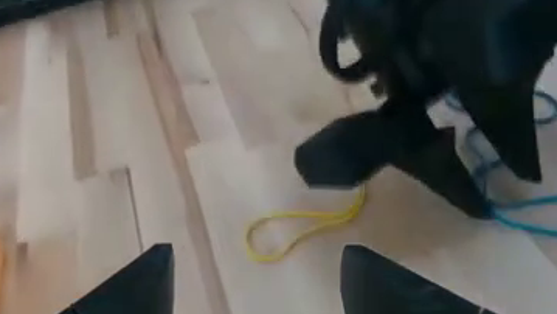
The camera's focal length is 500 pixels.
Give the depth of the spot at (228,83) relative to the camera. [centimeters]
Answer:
about 42.9 centimeters
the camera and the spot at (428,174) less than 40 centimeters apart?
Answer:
yep
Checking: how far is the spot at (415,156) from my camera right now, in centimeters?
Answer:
about 28.6 centimeters
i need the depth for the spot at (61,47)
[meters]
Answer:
about 0.492 meters
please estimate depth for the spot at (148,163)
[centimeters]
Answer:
about 37.2 centimeters
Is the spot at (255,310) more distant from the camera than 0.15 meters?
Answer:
yep
